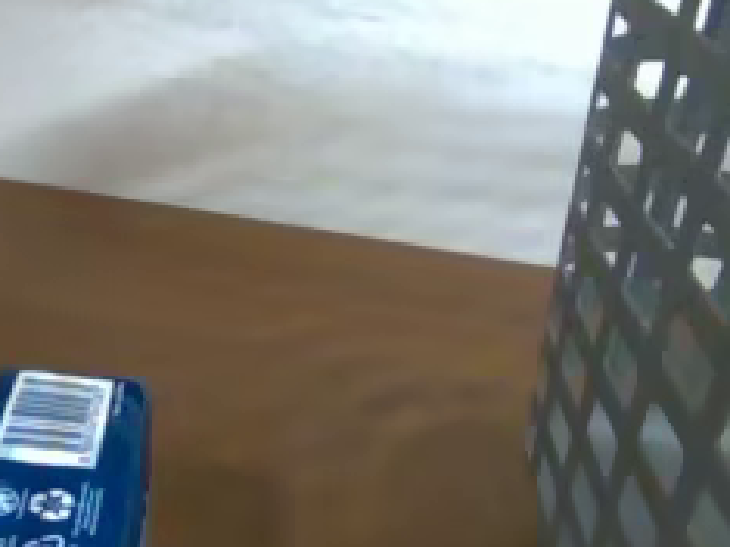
Depth to pixel (178, 340), please. (in millimetres) Tell me briefly.
480 millimetres.
I'd like to know which is nearer the camera: pixel (368, 340) or pixel (240, 69). Tell me briefly.
That would be pixel (368, 340).
Which is further into the scene, pixel (588, 514) or pixel (7, 293)? Tell me briefly.
Pixel (7, 293) is farther.
please estimate depth for pixel (290, 188)
(in millimetres) Tell me briefly.
Somewhere near 624 millimetres.
how far pixel (240, 69) from pixel (588, 514)
(in millimetres) Tell me briefly.
~361 millimetres
How far from the camera would you say pixel (305, 296) is, in millimetres? Tell me briefly.
It's about 544 millimetres away.
